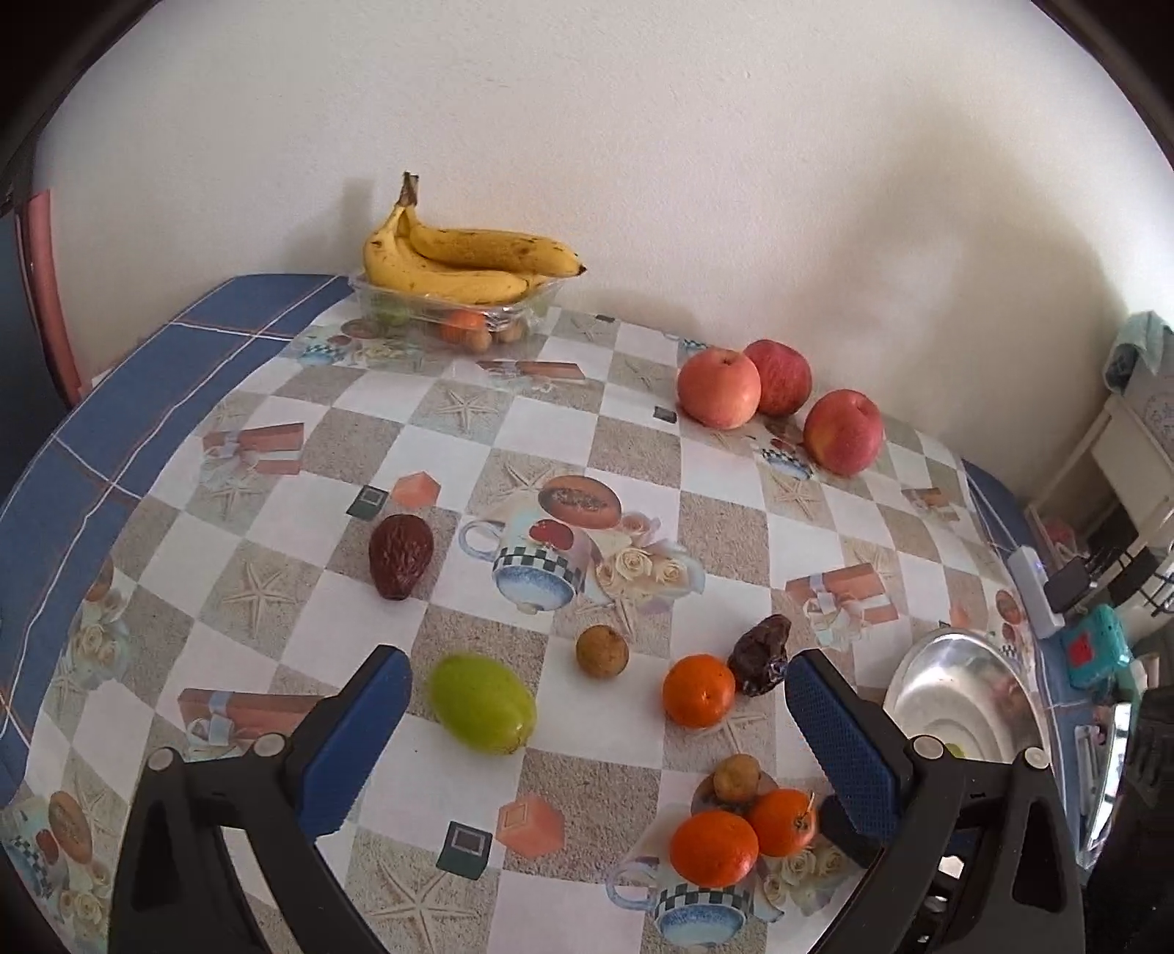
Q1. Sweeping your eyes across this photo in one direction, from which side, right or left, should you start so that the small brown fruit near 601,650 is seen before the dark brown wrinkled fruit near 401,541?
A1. right

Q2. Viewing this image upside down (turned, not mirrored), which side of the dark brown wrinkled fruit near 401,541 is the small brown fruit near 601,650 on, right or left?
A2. left

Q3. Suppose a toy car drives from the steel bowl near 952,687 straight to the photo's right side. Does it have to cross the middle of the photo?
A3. no

